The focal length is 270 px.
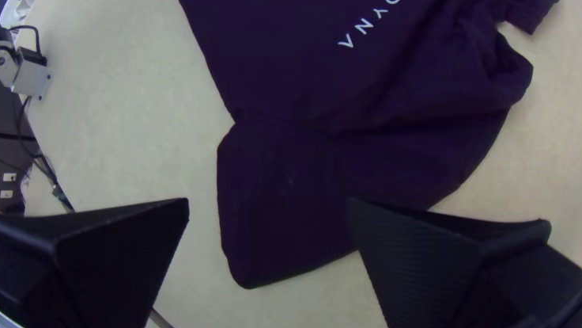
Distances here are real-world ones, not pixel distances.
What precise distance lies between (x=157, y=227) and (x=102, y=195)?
24.5 cm

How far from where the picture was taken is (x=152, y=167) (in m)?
0.238

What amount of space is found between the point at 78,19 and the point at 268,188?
385 mm

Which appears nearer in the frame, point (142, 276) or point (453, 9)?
point (142, 276)

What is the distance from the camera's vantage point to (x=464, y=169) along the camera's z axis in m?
0.174

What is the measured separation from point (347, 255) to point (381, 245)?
12.5cm

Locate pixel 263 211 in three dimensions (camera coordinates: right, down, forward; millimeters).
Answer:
(-20, 35, 197)

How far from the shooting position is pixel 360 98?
0.565 feet

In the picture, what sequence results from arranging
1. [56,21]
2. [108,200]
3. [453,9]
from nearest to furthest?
1. [453,9]
2. [108,200]
3. [56,21]

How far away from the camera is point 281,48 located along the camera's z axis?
196 millimetres

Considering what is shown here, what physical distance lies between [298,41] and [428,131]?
0.118m

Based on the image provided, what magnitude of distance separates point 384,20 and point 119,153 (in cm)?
27.8

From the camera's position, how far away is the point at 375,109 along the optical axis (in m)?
0.175

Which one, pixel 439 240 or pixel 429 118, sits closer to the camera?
pixel 439 240

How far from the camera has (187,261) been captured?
23.2 cm

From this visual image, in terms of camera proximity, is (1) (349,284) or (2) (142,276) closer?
(2) (142,276)

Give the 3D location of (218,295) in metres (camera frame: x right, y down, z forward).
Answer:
(-0.064, 0.124, 0.226)

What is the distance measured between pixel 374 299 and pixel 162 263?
0.182 m

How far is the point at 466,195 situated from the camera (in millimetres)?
185

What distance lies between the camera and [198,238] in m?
0.229

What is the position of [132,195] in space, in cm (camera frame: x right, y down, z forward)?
(-16.1, 3.6, 24.4)

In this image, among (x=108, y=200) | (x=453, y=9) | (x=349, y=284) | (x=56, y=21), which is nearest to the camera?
(x=453, y=9)

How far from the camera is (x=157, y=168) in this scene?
236 millimetres
